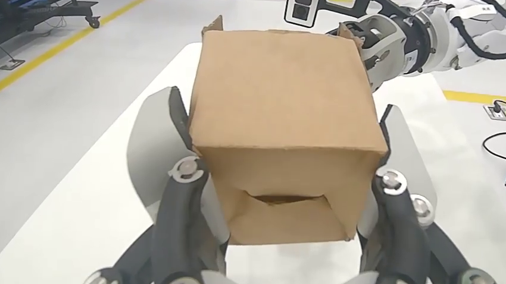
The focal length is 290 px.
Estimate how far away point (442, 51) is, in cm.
27.2
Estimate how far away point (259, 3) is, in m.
2.759
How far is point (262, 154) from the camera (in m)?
0.092
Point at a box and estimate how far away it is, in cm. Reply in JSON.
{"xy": [287, 132], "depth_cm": 9.4}
